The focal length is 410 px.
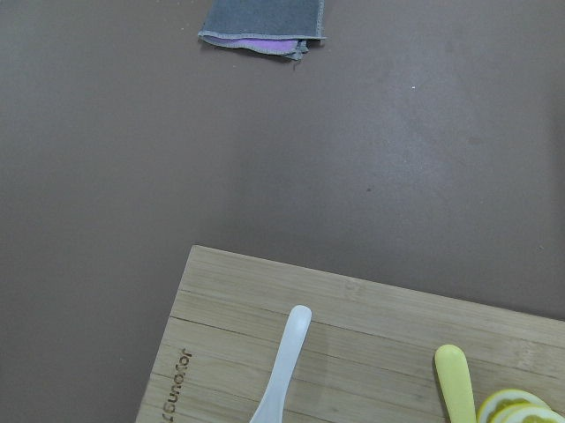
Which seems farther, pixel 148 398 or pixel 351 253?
pixel 351 253

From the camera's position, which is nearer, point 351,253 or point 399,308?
point 399,308

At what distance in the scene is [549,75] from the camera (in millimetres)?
404

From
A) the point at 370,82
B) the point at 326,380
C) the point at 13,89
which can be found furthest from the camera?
the point at 13,89

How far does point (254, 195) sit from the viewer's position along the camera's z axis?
38.8 cm

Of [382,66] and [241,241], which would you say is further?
[382,66]

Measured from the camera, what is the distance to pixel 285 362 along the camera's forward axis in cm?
29.9

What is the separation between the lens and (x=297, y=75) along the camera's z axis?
43.2cm

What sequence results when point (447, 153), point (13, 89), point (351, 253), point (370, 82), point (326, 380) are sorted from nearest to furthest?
point (326, 380)
point (351, 253)
point (447, 153)
point (370, 82)
point (13, 89)

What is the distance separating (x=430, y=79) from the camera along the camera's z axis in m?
0.415

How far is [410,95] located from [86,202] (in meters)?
0.340

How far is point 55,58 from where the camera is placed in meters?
0.470

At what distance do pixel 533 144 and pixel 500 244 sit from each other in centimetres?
10.6

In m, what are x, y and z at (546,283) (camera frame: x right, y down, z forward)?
(0.217, 0.060, 0.336)

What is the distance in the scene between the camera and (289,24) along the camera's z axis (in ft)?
1.459

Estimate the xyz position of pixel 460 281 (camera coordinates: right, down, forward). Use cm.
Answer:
(14.8, 6.0, 34.3)

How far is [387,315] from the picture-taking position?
1.057 feet

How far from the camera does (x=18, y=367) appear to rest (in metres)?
0.350

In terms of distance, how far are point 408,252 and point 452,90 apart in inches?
6.95

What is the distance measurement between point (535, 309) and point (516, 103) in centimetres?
19.8

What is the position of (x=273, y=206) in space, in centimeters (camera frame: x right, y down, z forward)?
(-1.0, -0.3, 38.2)

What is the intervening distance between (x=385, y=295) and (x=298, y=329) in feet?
0.248

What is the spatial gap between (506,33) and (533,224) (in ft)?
0.691
